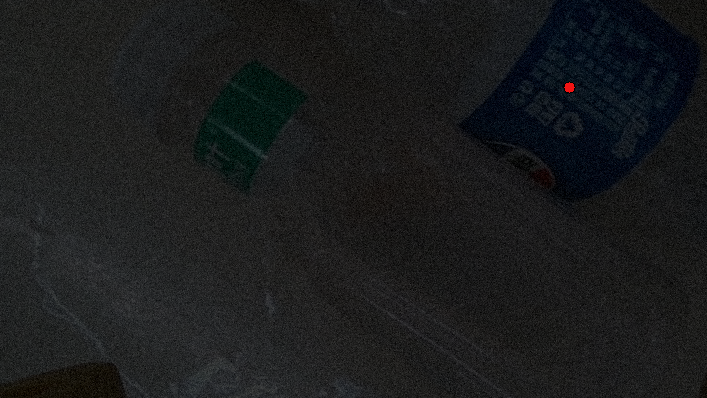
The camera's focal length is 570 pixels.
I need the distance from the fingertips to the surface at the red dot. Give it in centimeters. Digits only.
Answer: 8.2
